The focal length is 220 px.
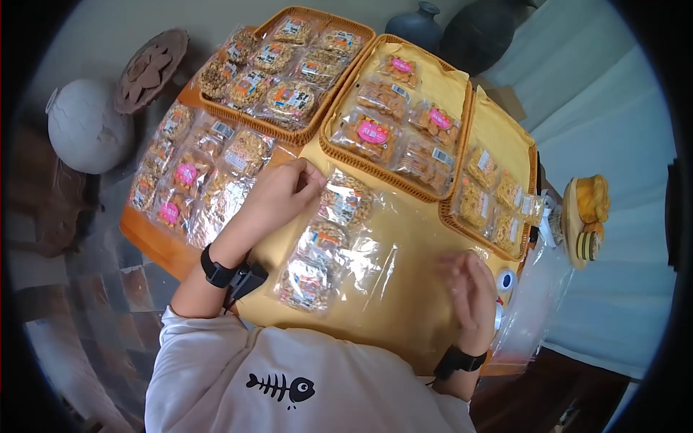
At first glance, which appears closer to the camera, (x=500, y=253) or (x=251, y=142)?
(x=251, y=142)

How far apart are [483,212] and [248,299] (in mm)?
435

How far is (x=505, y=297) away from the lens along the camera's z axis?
0.39 m

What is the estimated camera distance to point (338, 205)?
0.34m

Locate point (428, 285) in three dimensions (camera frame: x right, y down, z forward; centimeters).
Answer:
(14.6, 12.3, 35.4)

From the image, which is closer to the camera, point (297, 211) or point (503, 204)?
point (297, 211)

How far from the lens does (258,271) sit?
29.1cm

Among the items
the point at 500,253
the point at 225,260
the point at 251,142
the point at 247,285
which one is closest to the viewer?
the point at 225,260

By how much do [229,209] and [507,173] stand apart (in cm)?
52.8

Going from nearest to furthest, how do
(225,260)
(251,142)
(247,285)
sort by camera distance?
(225,260) < (247,285) < (251,142)

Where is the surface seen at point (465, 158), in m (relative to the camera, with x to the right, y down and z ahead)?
(0.229, -0.106, 0.366)

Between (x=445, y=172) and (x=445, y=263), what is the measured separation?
0.491ft

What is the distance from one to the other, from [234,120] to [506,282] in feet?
2.14

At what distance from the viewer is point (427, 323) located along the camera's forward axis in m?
0.35

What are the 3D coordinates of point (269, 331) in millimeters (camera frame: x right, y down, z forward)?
(-113, 177, 290)

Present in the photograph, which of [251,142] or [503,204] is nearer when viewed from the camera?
[251,142]

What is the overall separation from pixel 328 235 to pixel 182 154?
310 millimetres

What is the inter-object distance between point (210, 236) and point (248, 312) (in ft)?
0.47

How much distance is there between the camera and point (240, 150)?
1.078 ft

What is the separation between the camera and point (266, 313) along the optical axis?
0.33 meters

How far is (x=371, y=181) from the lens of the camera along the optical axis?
0.38m

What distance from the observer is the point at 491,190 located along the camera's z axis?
0.36m

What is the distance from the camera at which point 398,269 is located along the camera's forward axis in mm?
358
